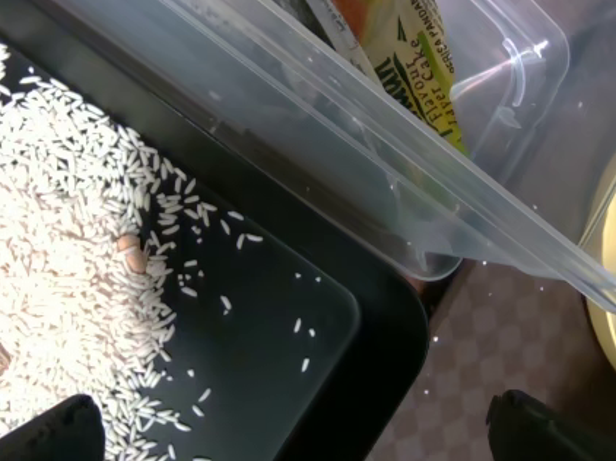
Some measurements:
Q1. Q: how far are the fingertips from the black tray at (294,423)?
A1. 11.6 cm

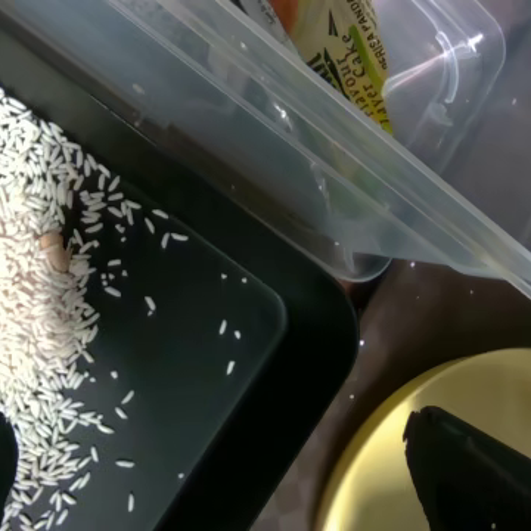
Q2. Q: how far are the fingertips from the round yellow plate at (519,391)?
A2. 22.1 cm

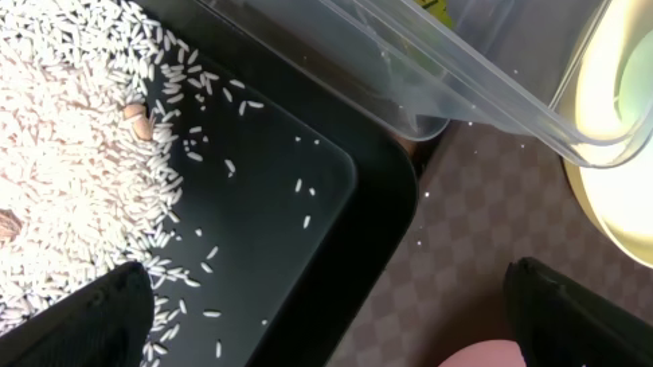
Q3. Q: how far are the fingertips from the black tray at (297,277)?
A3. 11.4 cm

